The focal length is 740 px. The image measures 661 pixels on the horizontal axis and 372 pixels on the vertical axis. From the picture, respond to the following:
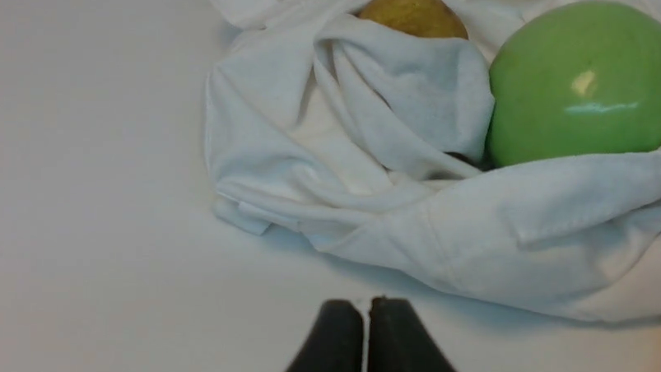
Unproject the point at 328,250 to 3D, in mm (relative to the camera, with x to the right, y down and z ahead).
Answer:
(-1, 25, 283)

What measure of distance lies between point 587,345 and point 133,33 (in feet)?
1.00

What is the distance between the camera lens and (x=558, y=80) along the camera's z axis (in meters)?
0.26

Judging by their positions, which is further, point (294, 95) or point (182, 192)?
point (182, 192)

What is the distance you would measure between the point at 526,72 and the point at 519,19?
0.280 feet

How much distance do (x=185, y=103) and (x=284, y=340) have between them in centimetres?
15.9

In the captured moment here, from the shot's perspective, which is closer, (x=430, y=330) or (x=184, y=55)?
(x=430, y=330)

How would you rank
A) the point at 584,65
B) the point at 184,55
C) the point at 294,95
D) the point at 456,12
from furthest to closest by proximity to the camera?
the point at 184,55
the point at 456,12
the point at 294,95
the point at 584,65

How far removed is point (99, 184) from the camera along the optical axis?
34.5 centimetres

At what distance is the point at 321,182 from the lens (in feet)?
0.93

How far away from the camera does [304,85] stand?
29.8 centimetres

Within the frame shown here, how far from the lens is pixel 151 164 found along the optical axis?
353mm

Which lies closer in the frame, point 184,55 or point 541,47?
point 541,47

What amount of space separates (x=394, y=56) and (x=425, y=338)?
0.19 metres

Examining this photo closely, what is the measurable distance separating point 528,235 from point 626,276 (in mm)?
47

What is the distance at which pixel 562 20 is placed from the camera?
0.27 m

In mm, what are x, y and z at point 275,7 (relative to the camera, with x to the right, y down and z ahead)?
(-25, -83, 343)

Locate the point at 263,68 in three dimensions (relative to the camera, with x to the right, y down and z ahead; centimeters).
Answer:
(-2.7, -4.7, 30.0)

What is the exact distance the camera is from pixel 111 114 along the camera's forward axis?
38.2 cm

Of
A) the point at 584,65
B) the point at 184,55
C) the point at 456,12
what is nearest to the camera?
the point at 584,65

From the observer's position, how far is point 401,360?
3.71 inches

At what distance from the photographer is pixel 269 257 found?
30.9 cm

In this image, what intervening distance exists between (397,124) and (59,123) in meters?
0.19
